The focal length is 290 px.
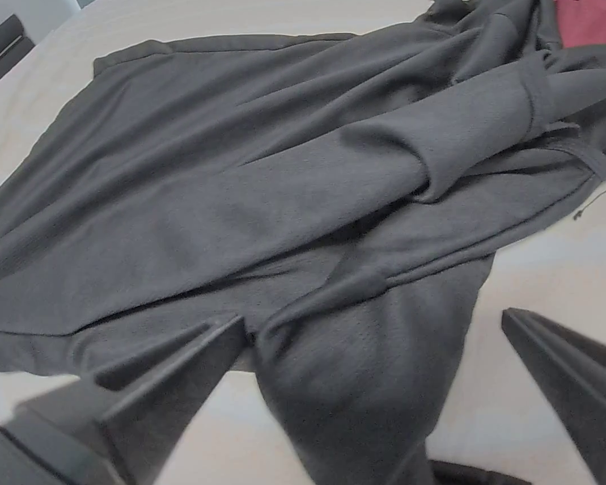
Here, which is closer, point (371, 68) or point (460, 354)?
point (460, 354)

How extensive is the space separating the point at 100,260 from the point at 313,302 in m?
0.126

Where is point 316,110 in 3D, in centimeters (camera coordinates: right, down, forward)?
(0.6, -7.8, 16.4)

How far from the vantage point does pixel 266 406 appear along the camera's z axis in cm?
11.5

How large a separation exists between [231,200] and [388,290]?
88 mm

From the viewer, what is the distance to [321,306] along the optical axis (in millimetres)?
115

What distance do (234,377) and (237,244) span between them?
0.188 feet

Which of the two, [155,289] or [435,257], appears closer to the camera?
[435,257]

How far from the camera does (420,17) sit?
191mm

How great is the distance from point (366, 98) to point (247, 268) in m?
0.115

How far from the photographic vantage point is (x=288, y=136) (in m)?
0.159

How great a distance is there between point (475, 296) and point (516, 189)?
2.23 inches

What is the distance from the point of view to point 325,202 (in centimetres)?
12.7

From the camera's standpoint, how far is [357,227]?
0.128 metres

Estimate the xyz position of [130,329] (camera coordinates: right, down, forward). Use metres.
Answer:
(-0.080, 0.042, 0.131)

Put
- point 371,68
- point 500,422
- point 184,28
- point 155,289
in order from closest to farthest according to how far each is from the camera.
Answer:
point 500,422 → point 155,289 → point 371,68 → point 184,28

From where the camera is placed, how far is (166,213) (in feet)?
0.520

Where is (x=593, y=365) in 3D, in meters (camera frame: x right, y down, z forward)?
(0.062, 0.033, 0.046)

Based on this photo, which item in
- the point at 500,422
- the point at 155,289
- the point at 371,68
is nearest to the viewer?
the point at 500,422

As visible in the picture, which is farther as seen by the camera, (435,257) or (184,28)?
(184,28)

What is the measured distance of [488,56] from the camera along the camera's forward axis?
13.1 cm

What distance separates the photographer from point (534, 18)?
13.4 centimetres

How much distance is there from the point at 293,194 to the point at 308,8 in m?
0.262
